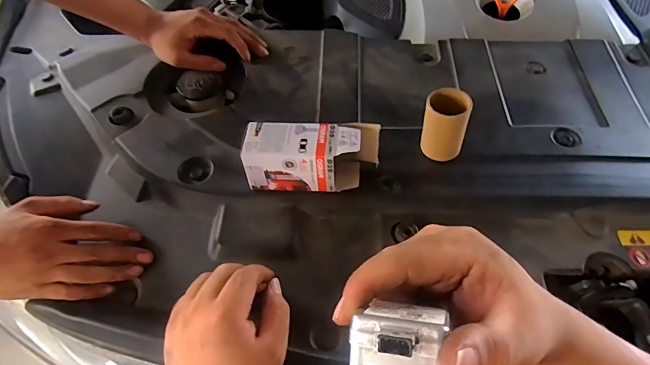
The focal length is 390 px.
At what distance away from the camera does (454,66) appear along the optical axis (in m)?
0.51

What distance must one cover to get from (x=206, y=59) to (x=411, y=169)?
304 mm

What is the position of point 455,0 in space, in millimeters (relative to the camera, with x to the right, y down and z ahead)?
(206, -288, 612)

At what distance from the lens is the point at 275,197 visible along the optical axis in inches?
16.19

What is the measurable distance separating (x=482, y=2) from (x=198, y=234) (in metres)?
0.55

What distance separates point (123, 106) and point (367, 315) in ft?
1.44

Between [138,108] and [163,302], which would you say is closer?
[163,302]

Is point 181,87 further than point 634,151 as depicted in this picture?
Yes

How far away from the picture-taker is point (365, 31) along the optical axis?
624 millimetres

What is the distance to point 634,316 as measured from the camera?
1.210 ft

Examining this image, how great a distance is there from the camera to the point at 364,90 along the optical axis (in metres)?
0.49

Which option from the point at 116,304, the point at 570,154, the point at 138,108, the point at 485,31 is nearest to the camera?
the point at 116,304

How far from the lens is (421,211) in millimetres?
397

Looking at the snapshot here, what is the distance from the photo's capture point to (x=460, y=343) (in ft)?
0.49

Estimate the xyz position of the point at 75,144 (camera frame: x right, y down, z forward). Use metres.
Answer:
(-0.305, -0.047, 0.474)

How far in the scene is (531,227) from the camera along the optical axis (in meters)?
0.39

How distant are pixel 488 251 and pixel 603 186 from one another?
11.34 inches

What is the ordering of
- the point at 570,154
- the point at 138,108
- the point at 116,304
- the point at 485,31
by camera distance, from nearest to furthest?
the point at 116,304 < the point at 570,154 < the point at 138,108 < the point at 485,31

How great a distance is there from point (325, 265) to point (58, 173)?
0.33 meters

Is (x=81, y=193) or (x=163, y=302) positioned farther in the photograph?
(x=81, y=193)

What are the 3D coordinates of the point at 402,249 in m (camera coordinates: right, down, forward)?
(0.039, 0.033, 0.193)

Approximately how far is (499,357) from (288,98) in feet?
1.31

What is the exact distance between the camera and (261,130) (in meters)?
0.39
